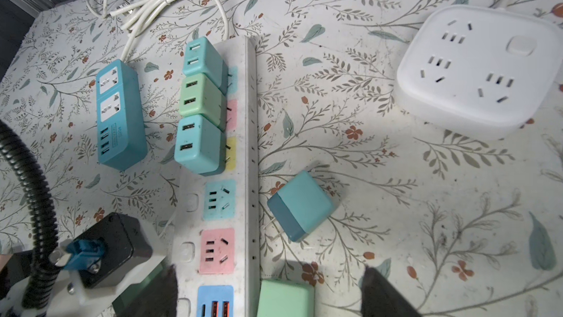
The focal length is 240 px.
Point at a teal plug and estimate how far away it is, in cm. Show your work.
Location: (301, 206)
Edges: (280, 224), (321, 188)
Size in the image = √((321 - 280)² + (224 - 188)²) = 55 px
Physical size ≈ 4.5 cm
Distance from the camera = focal length × physical size / size in the image = 240 × 4.5 / 55 = 19.6 cm
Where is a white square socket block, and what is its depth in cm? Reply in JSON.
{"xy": [479, 68], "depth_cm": 19.1}
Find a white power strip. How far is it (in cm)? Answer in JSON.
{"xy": [251, 155], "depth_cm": 24.7}
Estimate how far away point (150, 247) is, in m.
0.16
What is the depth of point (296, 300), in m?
0.18
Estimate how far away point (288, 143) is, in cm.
26.0
